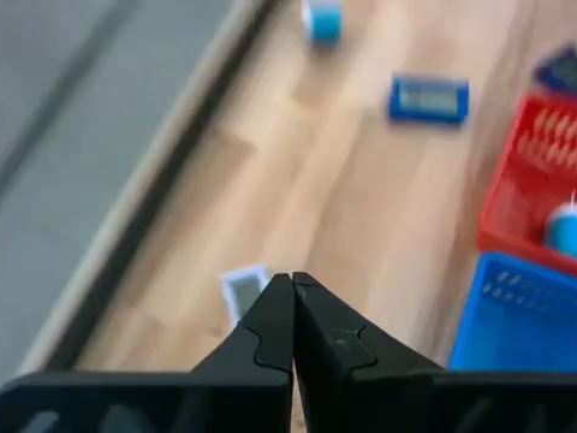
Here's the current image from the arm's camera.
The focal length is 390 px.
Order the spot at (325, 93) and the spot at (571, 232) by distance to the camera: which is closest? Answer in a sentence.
Of the spot at (325, 93) and the spot at (571, 232), the camera is closer to the spot at (571, 232).
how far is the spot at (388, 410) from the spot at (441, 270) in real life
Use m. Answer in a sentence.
The spot at (441, 270) and the spot at (388, 410) are 0.271 m apart.
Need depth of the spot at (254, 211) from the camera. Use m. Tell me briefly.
The camera depth at the spot at (254, 211) is 0.326 m.
